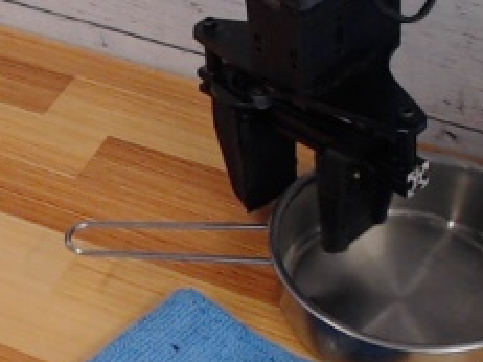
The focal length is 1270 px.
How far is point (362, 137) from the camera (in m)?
0.42
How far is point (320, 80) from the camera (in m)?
0.42
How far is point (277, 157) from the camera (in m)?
0.48
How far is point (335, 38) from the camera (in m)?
0.42
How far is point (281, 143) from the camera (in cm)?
48.3
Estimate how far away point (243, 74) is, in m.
0.46
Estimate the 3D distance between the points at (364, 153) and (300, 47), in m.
0.04
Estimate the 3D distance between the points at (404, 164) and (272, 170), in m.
0.08
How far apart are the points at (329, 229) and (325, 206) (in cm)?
1.1
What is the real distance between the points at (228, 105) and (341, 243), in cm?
6.4
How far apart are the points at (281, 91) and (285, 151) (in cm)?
6.0
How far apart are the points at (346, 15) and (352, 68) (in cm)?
2.2
